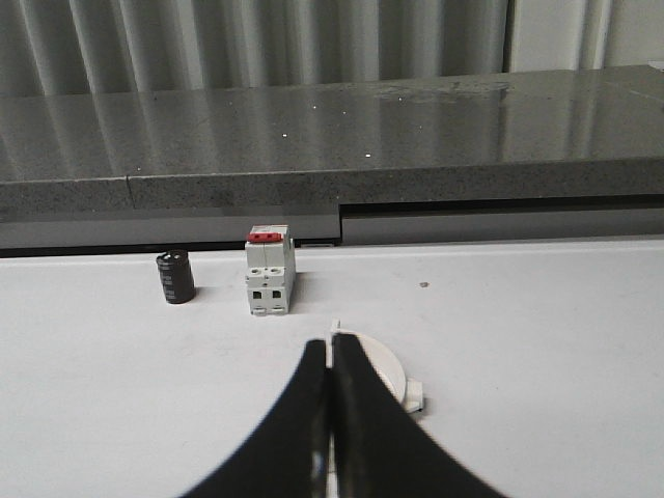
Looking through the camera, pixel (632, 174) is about 52.9 cm away.
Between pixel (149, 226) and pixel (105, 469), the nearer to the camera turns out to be pixel (105, 469).
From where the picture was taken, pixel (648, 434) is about 32.4 cm away.
